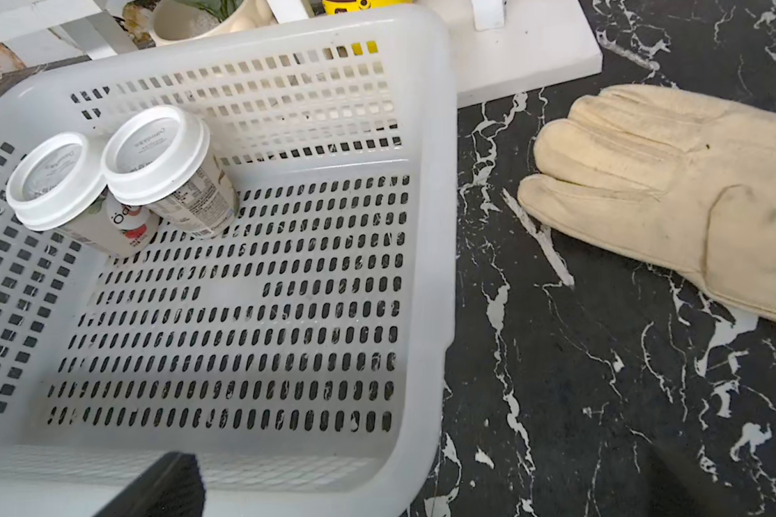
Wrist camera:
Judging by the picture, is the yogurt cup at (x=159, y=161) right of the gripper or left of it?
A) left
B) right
A
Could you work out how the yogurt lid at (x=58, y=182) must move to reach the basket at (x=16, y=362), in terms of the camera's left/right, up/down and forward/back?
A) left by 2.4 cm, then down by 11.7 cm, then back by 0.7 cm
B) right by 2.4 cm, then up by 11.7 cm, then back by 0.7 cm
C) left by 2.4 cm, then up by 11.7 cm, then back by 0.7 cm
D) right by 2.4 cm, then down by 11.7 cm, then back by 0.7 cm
A
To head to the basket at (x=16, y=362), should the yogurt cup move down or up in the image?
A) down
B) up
A
